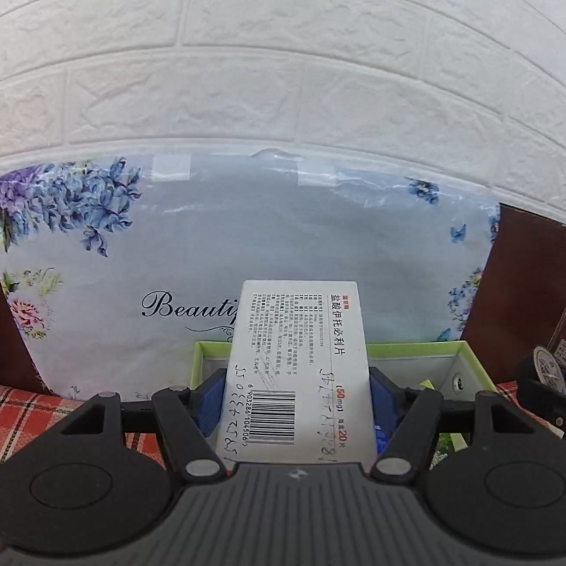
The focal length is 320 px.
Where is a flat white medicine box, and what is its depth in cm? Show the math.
Pixel: (298, 370)
Edges: (227, 367), (369, 376)
Apparent span = sqrt((369 - 227)**2 + (376 - 367)**2) = 142 px
Physical span ~ 6.3 cm
Depth = focal length * physical span / apparent span = 320 * 6.3 / 142 = 14.2 cm
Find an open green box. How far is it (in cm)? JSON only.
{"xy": [469, 355], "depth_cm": 30.8}
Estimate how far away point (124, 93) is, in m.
0.19
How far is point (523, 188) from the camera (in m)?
0.28
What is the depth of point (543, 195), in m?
0.29
